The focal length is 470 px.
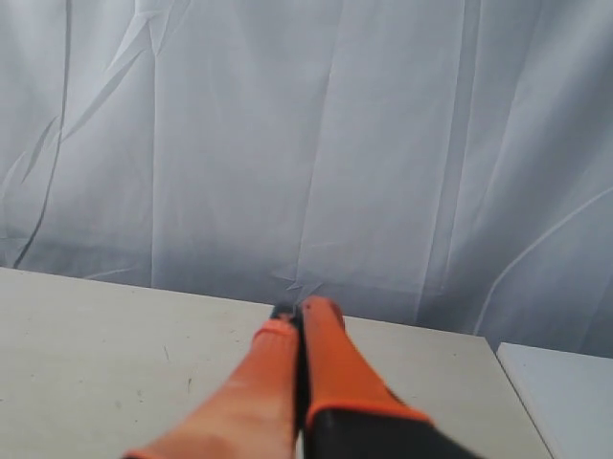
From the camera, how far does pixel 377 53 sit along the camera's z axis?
649 millimetres

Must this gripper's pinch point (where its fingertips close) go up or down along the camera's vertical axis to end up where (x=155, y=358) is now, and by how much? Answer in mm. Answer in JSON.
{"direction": "down", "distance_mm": 155}

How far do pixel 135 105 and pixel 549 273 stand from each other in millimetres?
713

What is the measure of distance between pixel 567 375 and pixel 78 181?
0.794 m

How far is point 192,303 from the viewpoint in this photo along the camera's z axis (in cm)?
71.6

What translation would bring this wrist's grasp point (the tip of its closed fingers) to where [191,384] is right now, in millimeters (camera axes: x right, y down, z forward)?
(-137, 178, 454)

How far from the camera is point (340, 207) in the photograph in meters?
0.751

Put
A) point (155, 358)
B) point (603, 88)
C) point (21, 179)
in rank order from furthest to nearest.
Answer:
point (21, 179) → point (603, 88) → point (155, 358)

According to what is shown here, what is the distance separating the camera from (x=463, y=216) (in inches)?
29.67

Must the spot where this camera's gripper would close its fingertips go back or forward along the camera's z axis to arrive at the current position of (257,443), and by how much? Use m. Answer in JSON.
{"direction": "back", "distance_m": 0.059}

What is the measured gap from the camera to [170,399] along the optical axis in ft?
1.802

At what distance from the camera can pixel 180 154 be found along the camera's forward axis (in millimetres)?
720

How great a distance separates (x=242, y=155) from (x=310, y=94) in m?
0.139

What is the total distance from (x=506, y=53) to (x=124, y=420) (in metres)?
0.656

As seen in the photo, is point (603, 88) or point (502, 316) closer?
point (603, 88)

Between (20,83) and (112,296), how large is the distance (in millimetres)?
334

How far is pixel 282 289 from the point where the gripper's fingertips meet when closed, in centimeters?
70.9

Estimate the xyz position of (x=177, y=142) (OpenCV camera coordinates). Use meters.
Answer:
(-0.192, -0.104, 0.712)

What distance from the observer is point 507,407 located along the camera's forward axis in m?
0.635

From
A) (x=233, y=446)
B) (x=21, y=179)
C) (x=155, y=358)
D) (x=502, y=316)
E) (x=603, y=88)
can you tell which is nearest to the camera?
(x=233, y=446)

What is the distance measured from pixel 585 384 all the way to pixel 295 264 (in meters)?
0.463

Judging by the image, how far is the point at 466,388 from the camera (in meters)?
0.654

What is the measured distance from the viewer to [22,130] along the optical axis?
713mm

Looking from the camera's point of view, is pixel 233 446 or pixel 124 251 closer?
pixel 233 446

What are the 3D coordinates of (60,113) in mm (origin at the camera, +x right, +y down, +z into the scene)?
(-359, -144, 699)

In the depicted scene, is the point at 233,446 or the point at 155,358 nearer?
the point at 233,446

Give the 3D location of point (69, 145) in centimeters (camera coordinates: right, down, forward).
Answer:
(-35.7, -9.9, 72.1)
